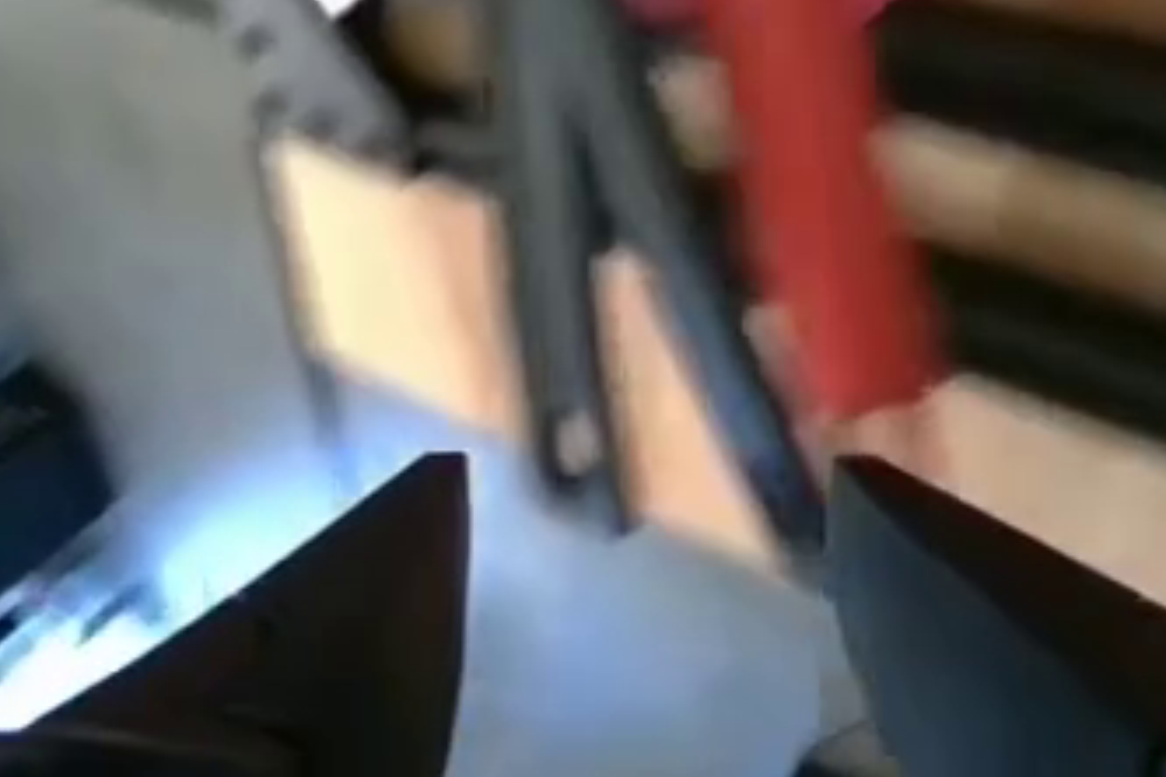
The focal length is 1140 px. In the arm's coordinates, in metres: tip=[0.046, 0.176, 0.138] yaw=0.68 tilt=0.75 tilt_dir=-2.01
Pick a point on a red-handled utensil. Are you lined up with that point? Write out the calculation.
Red-handled utensil: pixel (768, 82)
Going straight down, the gripper lands at: (1109, 60)
Offset right in the image ≈ -0.024 m
Offset up in the image ≈ 0.015 m
Image right, in the arm's axes = (cos(yaw), sin(yaw)) = (cos(0.68), sin(0.68)) = (0.778, 0.629)
Image up, in the arm's axes = (-sin(yaw), cos(yaw)) = (-0.629, 0.778)
Move = offset right * image right + offset up * image up = -0.024 * (0.778, 0.629) + 0.015 * (-0.629, 0.778) = (-0.028, -0.003) m
New position = tip + move = (0.046, 0.176) + (-0.028, -0.003) = (0.018, 0.173) m
Distance to move = sqrt((-0.028)^2 + (-0.003)^2) = 0.028 m
Lined up (within 0.02 m)? 0.028 >= 0.02, so no
